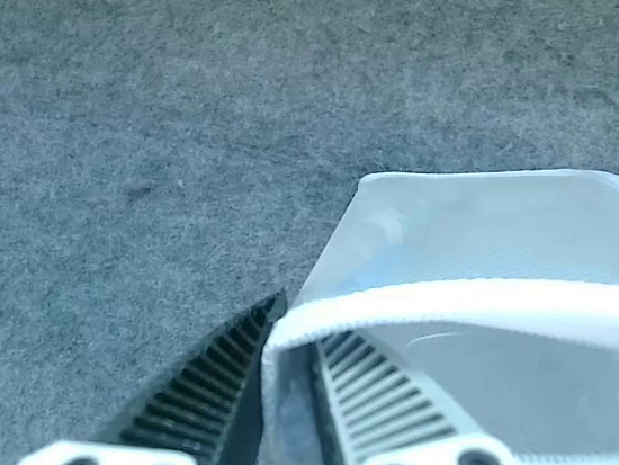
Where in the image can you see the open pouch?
(484, 242)

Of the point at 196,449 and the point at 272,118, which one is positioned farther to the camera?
the point at 272,118

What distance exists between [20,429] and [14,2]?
25.1cm

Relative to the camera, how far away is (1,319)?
0.275 meters

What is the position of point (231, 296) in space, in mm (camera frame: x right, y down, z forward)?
(-41, 34, 267)

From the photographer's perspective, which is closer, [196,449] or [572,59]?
[196,449]

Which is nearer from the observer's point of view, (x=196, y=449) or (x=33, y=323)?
(x=196, y=449)

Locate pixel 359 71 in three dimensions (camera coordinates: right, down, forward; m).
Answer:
(0.028, -0.090, 0.286)

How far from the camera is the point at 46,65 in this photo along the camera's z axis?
299mm

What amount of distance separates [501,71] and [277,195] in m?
0.140

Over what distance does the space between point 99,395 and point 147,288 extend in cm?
6.0

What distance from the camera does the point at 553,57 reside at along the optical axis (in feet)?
0.919

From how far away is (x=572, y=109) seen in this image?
275 millimetres

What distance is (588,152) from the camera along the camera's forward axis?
0.887 ft

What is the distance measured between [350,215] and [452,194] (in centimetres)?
5.2

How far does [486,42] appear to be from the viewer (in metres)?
0.284

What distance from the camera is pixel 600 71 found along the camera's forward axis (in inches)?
10.90

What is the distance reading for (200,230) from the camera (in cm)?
27.4
